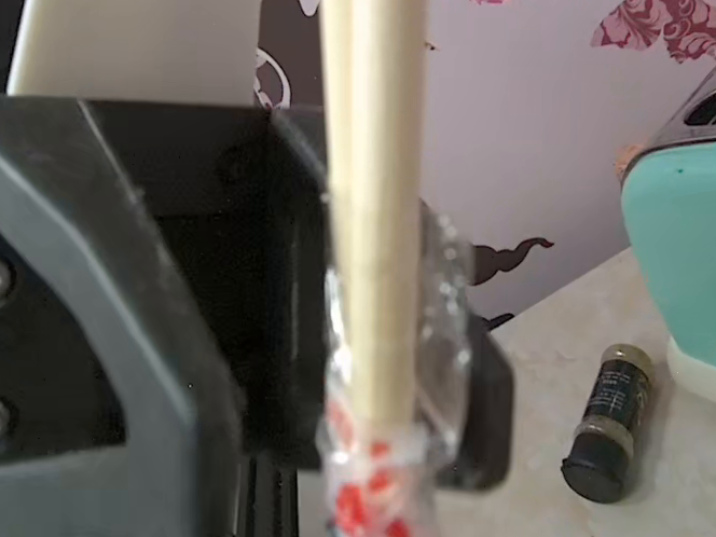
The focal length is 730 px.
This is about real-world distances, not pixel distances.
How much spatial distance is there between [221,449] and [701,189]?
382mm

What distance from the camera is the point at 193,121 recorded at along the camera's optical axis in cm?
13.6

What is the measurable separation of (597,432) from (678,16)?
1.287 feet

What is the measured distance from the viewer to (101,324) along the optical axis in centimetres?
8.8

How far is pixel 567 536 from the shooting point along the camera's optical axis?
49.9cm

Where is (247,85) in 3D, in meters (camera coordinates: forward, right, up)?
(0.149, -0.023, 0.036)

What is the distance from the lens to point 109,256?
0.09 m

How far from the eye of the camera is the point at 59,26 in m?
0.13

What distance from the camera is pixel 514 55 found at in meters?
0.67

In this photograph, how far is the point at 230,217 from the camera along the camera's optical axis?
0.473 feet

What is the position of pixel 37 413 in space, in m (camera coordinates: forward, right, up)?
(0.117, -0.050, -0.021)

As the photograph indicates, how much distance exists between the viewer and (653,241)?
17.78 inches

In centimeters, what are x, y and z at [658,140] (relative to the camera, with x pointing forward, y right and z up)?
(42.6, 18.1, 7.3)

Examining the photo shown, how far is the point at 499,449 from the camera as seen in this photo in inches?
3.63

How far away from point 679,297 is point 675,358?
66 millimetres

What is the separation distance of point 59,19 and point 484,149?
0.60 m
